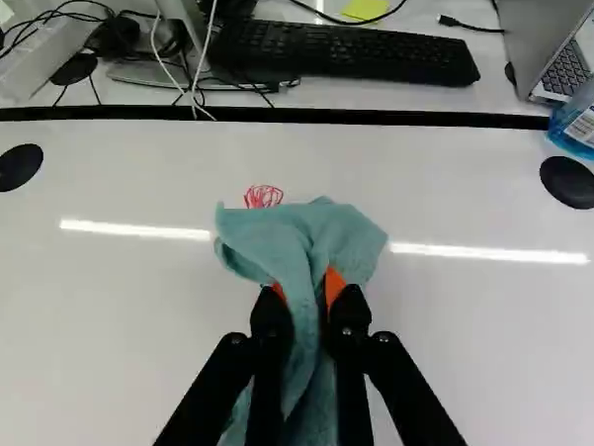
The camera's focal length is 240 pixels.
From the viewpoint, pixel [105, 72] is farther than pixel [246, 229] by approximately 28.9 cm.
The camera is separated from pixel [493, 257] by 27.7 cm.
The Euclidean distance from pixel [125, 433] to pixel [493, 257] measures 44.7 cm.
From the lens, pixel [125, 433] is about 21.8 cm away.
In this image, the depth of pixel [205, 28] is roughly 38.8 cm.
Of pixel [278, 266] and pixel [497, 106], the camera is farther from pixel [497, 106].
